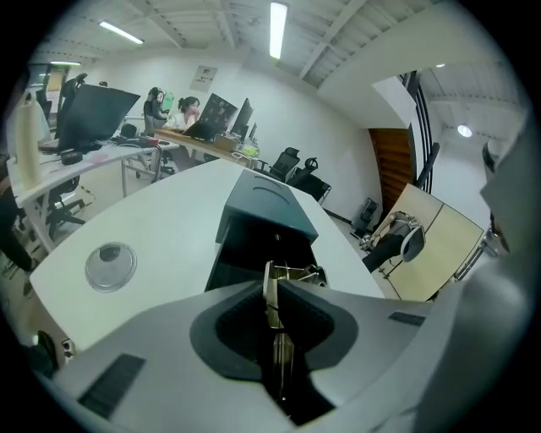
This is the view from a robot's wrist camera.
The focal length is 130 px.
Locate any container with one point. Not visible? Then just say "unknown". 265,208
